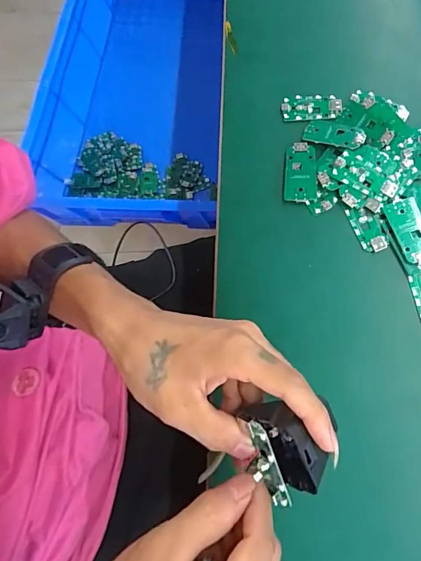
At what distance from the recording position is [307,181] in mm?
362

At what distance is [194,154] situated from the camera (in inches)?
37.82

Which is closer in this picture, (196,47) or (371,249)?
(371,249)

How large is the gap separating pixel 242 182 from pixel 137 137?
0.663 metres

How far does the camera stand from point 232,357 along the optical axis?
0.250 meters

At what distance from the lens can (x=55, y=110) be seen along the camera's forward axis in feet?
2.600

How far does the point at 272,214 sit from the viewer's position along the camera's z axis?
375 mm

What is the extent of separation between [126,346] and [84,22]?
2.865 ft

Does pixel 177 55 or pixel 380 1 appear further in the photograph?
pixel 177 55

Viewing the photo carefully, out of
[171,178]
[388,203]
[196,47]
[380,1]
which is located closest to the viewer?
[388,203]

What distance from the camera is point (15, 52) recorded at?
1530mm

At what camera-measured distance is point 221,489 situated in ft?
0.862

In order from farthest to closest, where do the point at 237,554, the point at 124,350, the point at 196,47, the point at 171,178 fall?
the point at 196,47
the point at 171,178
the point at 124,350
the point at 237,554

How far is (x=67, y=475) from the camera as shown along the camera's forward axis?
1.416ft

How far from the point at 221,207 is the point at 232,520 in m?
0.249

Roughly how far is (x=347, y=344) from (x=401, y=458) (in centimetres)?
9.3

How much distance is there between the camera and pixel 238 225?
382mm

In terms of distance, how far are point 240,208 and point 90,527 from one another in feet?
1.122

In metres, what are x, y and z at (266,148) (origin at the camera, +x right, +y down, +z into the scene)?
(0.061, -0.146, 0.388)

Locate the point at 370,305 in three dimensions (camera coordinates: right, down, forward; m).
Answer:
(0.147, 0.019, 0.337)

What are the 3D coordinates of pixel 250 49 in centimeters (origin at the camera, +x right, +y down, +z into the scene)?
(4.6, -27.7, 41.0)

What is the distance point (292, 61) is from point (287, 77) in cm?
2.2

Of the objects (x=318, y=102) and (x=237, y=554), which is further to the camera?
(x=318, y=102)
